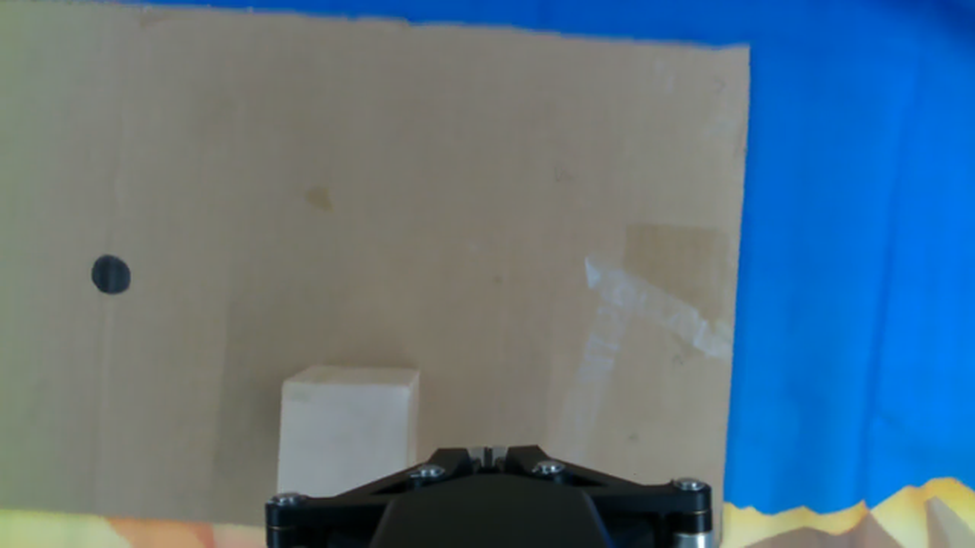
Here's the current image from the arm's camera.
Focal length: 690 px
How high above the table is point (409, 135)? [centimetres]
roughly 0.0cm

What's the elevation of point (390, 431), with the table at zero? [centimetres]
roughly 6.4cm

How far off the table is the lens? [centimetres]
roughly 39.2cm

